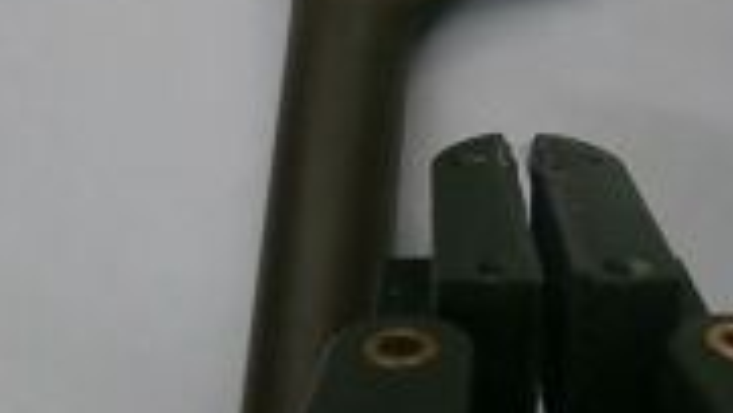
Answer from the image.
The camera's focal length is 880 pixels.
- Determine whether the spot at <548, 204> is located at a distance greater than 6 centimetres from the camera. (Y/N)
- Y
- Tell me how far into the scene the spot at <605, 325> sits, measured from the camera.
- In camera coordinates, the spot at <605, 325> has a depth of 7.7 centimetres.
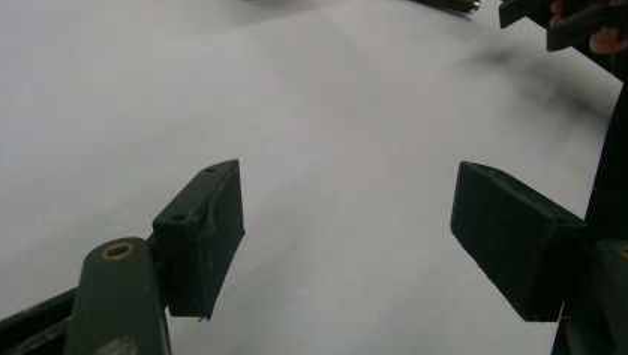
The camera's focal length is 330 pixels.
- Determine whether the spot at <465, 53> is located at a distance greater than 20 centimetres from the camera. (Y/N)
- Y
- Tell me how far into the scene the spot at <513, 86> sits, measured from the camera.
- In camera coordinates, the spot at <513, 86> has a depth of 33.3 centimetres.
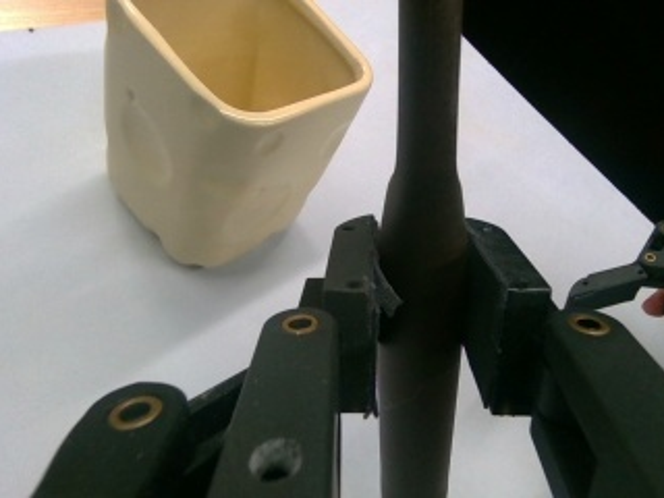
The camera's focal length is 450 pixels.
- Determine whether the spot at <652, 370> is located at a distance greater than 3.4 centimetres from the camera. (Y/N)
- Y
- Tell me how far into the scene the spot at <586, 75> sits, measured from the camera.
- In camera coordinates, the spot at <586, 75> has a depth of 75.9 centimetres.
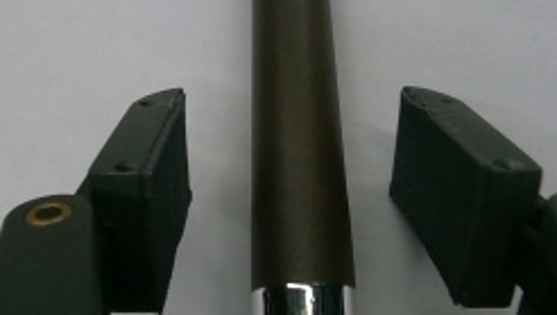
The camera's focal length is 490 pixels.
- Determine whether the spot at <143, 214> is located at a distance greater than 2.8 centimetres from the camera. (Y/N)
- Y
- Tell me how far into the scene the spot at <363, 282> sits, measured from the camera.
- In camera coordinates, the spot at <363, 282> has a depth of 9.9 centimetres.
